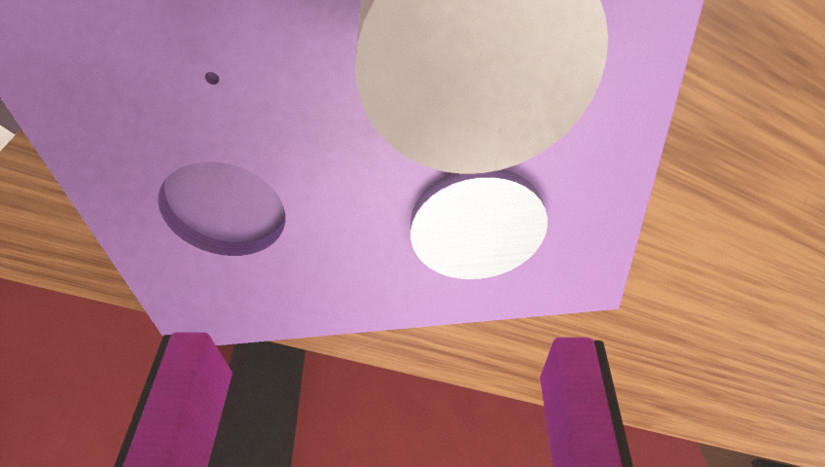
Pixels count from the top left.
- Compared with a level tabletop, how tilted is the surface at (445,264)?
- Around 0 degrees
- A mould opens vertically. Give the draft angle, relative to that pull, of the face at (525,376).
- Around 90 degrees
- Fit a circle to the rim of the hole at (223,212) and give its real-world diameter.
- Around 0.05 metres
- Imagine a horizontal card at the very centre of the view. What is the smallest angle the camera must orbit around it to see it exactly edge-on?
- Around 47 degrees
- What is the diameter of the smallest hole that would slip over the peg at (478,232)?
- Around 0.05 metres
